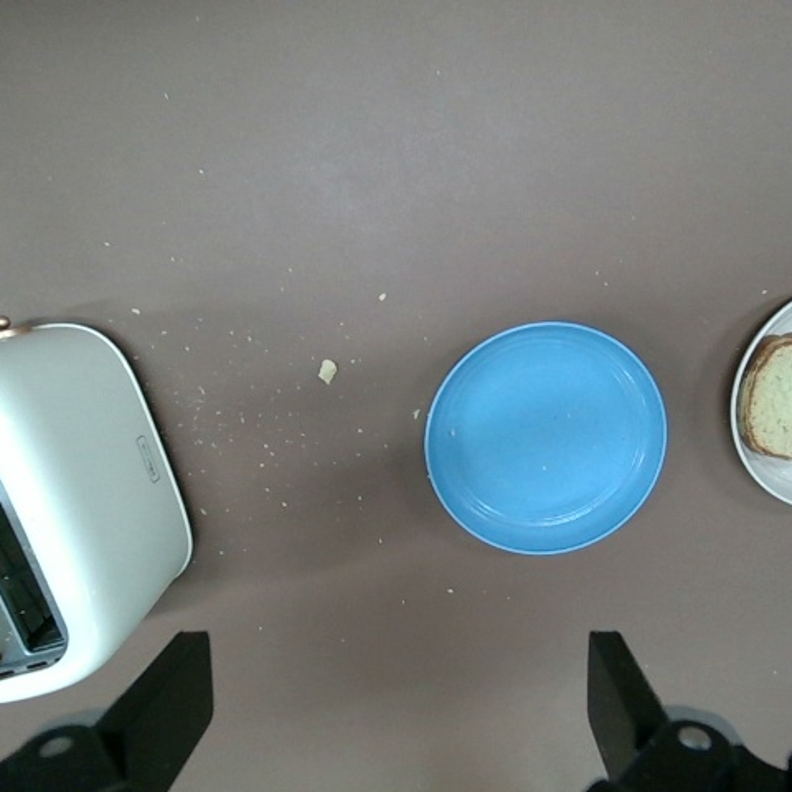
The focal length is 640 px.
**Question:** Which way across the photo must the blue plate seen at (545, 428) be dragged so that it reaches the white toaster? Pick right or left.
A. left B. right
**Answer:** A. left

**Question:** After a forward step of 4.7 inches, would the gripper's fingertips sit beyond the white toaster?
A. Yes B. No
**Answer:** B. No

